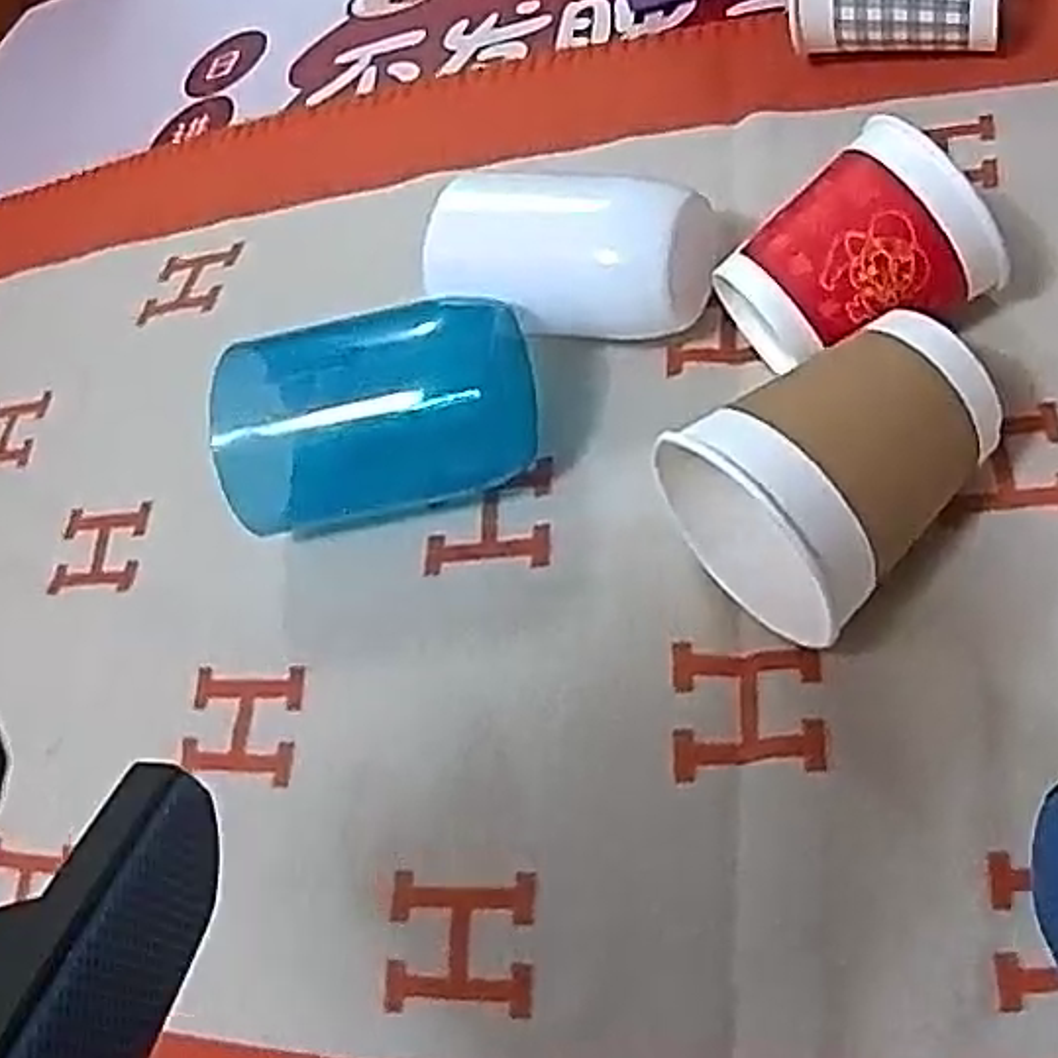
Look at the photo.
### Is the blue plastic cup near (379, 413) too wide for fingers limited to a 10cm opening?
no

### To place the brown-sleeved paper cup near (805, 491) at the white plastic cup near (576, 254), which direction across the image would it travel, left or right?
left

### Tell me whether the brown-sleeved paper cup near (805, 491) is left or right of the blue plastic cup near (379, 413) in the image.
right

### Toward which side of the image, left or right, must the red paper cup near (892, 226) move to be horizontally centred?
left

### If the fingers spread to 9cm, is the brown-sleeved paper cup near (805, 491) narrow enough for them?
yes

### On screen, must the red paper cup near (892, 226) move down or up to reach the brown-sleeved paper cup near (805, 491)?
down

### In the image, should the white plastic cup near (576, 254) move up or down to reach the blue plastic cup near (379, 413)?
down

